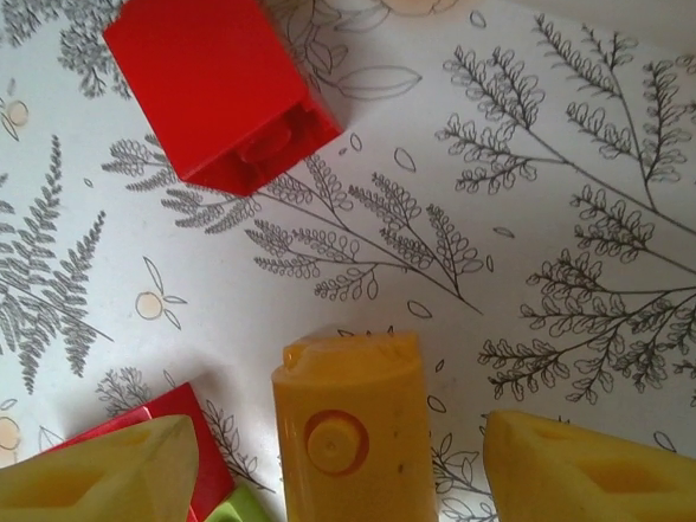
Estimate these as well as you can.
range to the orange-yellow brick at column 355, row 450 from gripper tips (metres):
0.006
